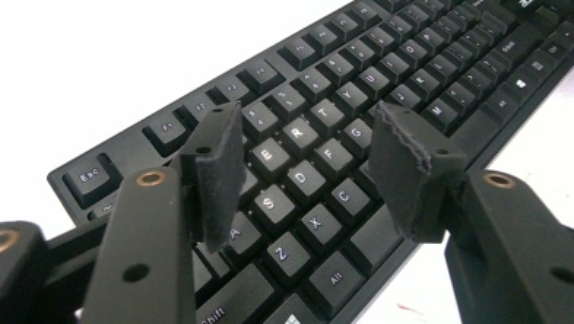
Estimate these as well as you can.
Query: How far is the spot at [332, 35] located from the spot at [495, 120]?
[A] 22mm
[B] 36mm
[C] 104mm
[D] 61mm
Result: [C]
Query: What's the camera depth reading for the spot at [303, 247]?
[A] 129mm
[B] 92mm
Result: [A]
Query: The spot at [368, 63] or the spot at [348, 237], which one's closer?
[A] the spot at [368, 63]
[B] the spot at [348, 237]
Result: [B]
